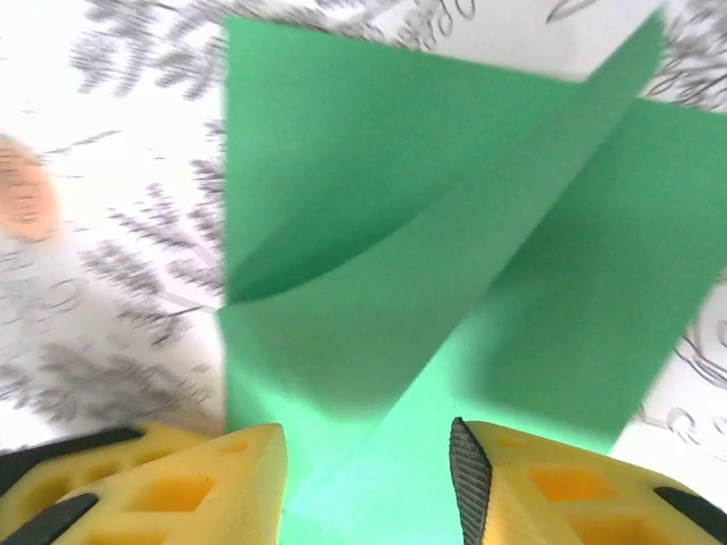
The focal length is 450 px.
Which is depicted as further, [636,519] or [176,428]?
[176,428]

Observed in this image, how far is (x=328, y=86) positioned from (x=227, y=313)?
6.2 centimetres

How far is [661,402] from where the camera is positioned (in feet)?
0.29

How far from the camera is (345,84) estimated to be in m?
0.08

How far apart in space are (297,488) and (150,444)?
45mm

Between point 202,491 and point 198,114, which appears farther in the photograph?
point 198,114

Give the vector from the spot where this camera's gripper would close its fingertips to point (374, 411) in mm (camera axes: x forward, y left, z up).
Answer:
(17, -1, 1)

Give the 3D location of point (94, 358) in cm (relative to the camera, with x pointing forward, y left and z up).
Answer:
(14.1, 8.7, -2.8)

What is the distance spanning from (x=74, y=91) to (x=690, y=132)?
0.402 feet

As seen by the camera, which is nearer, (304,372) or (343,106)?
(343,106)

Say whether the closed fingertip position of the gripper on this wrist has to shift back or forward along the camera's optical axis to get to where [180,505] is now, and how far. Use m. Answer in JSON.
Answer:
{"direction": "back", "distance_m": 0.022}

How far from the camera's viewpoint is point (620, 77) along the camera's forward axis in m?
0.07

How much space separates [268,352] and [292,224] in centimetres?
3.5

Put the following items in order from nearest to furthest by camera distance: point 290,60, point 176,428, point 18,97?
point 290,60, point 18,97, point 176,428

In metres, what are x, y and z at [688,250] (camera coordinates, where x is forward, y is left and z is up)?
(0.075, -0.055, 0.004)

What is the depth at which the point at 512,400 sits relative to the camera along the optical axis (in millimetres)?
98

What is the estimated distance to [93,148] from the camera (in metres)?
0.10

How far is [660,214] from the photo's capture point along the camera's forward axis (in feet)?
0.24

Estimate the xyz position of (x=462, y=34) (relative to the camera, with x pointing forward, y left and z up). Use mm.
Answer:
(72, -16, 39)

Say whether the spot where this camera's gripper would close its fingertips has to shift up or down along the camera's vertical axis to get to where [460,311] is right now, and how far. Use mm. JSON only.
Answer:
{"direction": "up", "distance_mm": 27}

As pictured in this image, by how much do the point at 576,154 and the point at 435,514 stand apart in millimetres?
101

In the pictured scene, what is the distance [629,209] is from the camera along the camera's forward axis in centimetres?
7.5

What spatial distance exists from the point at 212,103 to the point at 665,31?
0.08 m

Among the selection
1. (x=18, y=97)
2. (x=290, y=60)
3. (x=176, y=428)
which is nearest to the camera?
(x=290, y=60)

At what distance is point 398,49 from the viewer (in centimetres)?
7.6

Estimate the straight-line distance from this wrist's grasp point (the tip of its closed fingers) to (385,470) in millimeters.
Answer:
34

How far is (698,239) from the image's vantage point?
7.4 cm
